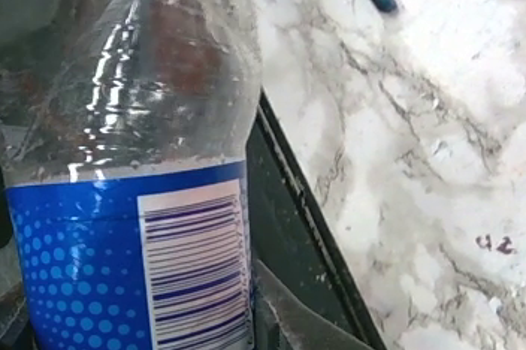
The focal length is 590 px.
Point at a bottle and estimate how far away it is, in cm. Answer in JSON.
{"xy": [117, 121], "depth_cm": 10.3}
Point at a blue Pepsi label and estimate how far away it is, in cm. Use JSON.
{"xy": [138, 274], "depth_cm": 10.1}
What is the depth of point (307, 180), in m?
0.42
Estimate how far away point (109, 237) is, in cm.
10.0
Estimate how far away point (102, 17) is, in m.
0.10
